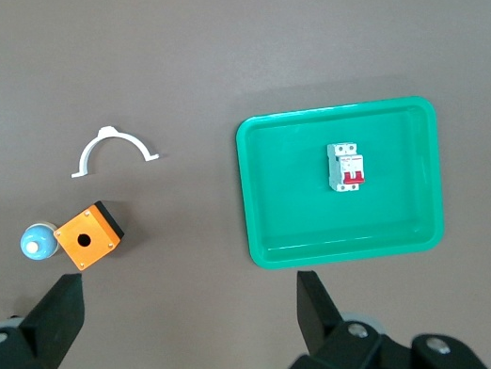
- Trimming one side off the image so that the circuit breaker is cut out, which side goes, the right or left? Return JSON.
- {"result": "right"}
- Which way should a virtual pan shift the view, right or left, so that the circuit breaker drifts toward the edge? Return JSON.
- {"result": "left"}
